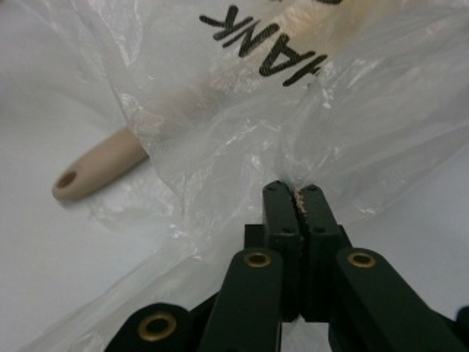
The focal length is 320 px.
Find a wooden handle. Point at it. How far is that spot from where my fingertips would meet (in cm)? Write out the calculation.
Where the fingertips would meet: pixel (284, 194), depth ~ 11.2 cm
Wooden handle: pixel (97, 172), depth ~ 17.9 cm
Ahead = object depth - fingertip depth = 17.9 - 11.2 = 6.7 cm
Right of the fingertips ~ -10.0 cm
Down from the fingertips ~ -0.9 cm
Distance = sqrt(ahead**2 + right**2 + down**2) = sqrt(6.7**2 + (-10.0)**2 + (-0.9)**2) = 12.1 cm
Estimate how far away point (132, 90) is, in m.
0.207
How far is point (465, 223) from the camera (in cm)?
15.7
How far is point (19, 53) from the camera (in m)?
0.253
